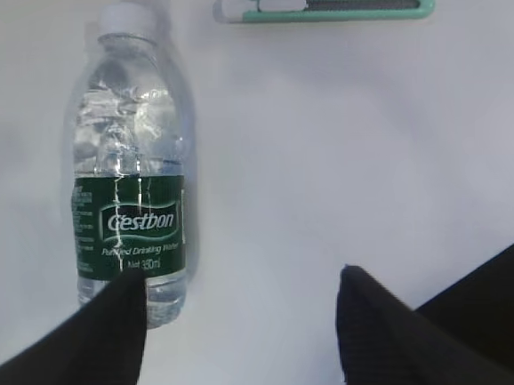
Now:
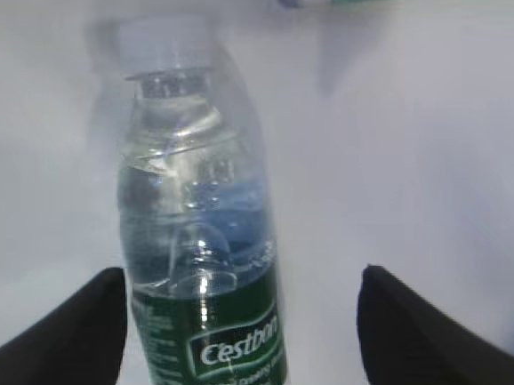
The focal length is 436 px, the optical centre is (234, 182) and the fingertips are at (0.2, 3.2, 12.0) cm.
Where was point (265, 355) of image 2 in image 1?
[158, 238]
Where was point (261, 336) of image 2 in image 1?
[156, 220]
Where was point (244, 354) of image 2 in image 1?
[140, 228]
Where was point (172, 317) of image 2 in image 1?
[93, 193]
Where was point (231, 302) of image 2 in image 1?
[136, 184]
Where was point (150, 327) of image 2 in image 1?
[78, 203]
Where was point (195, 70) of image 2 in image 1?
[143, 38]
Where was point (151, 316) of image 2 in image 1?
[80, 193]
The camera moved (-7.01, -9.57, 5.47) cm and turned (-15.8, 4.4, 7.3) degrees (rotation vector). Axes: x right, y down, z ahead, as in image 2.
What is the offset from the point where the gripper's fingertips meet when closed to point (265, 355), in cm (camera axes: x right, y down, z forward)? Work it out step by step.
Match in image 1: (158, 238)
Lens distortion: small
Corrected for the turn = (158, 238) rotated by (15.8, -4.4, -7.3) degrees = (123, 129)
Parallax in y = 129 − 355 = -226 px
Pixels from centre = 129 − 182 = -53 px
Depth = (focal length × move down − pixels from centre × move ahead) / parallax = (436 × (-9.57) − (-53) × 5.47) / (-226) = (-4172.52 − (-289.91)) / (-226) = -3882.61 / (-226) = 17.2 cm
Right of the camera = (x − centre x) × depth / focal length = (265 − 234) × 17.2 / 436 = 1.2 cm
Down from the camera = (y − centre y) × depth / focal length = (355 − 182) × 17.2 / 436 = 6.8 cm
From the fingertips = (right, down, depth) − fingertips = (1.2, 6.8, 17.2) − (0.2, 3.2, 12.0) = (1.0, 3.6, 5.2) cm
If I closed now, would that point be between the fingertips? no
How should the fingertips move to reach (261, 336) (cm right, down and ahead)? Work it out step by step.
Match in image 1: (156, 220)
Lens distortion: small
Corrected for the turn = (156, 220) rotated by (15.8, -4.4, -7.3) degrees = (118, 111)
Parallax in y = 111 − 336 = -225 px
Pixels from centre = 111 − 182 = -71 px
Depth = (focal length × move down − pixels from centre × move ahead) / parallax = (436 × (-9.57) − (-71) × 5.47) / (-225) = (-4172.52 − (-388.37)) / (-225) = -3784.15 / (-225) = 16.8 cm
Right of the camera = (x − centre x) × depth / focal length = (261 − 234) × 16.8 / 436 = 1.0 cm
Down from the camera = (y − centre y) × depth / focal length = (336 − 182) × 16.8 / 436 = 5.9 cm
From the fingertips = (right, down, depth) − fingertips = (1.0, 5.9, 16.8) − (0.2, 3.2, 12.0) = (0.8, 2.7, 4.8) cm
If I closed now, would that point be between the fingertips? no
